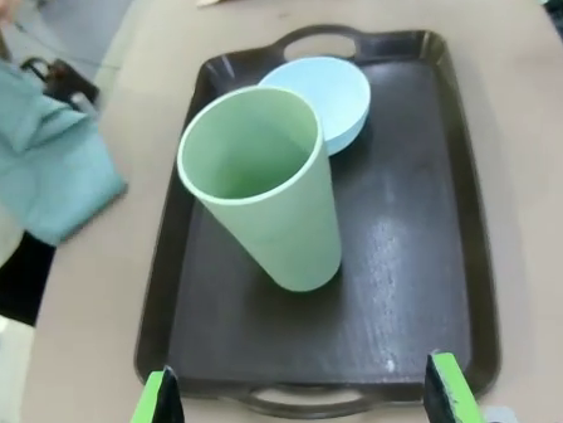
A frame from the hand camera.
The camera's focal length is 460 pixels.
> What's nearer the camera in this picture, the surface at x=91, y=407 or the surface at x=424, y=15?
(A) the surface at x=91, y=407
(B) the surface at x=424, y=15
A
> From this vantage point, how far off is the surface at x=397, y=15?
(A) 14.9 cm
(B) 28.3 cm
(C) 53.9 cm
C
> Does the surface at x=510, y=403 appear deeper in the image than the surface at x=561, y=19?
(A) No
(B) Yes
A
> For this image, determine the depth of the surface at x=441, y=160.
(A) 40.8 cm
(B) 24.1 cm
A
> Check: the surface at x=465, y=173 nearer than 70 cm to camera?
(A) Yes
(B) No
A
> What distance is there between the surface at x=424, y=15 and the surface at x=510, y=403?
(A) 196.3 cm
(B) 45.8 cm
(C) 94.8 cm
B
